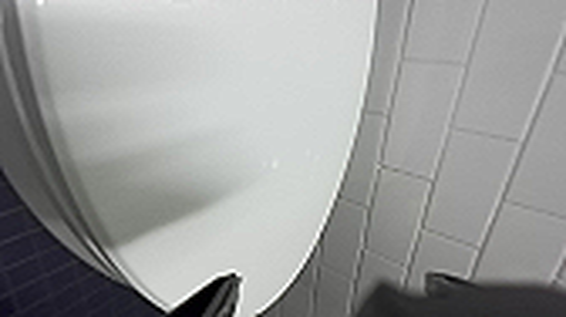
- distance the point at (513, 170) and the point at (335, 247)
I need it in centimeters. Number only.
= 31.2
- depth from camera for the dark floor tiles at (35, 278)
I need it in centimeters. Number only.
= 58.5
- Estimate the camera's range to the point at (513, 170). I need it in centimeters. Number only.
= 36.2
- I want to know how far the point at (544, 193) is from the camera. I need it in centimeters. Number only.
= 34.9
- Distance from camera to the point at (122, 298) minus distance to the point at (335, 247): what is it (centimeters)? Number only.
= 19.2
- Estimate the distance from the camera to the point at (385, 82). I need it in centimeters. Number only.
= 42.8
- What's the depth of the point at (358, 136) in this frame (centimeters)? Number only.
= 47.7
